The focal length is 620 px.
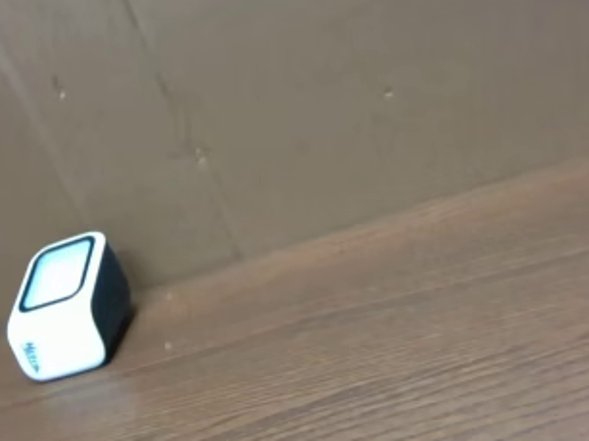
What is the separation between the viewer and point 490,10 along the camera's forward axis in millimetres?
545

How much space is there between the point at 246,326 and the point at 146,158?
21.5 cm

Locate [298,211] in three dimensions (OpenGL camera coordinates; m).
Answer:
(0.004, 0.008, -0.641)

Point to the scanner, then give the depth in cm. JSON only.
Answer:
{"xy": [68, 307], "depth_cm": 54.7}

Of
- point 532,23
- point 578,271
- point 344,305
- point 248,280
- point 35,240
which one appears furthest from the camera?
point 35,240

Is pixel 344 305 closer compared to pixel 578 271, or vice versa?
pixel 578 271

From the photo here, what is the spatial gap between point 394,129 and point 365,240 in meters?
0.11

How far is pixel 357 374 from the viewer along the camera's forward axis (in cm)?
41.6

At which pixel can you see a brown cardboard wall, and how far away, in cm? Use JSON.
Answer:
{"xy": [444, 50], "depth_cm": 56.3}

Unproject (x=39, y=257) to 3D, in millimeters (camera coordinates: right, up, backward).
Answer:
(-258, -38, -622)

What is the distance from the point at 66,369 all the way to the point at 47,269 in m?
0.10

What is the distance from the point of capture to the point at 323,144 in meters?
0.61

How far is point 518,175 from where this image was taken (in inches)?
23.83

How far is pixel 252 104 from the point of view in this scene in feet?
1.97

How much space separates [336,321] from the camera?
485mm

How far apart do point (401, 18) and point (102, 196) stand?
346 millimetres

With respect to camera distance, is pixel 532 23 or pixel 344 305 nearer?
pixel 344 305

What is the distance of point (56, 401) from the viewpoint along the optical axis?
1.734ft

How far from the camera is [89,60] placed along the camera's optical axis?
1.945 feet
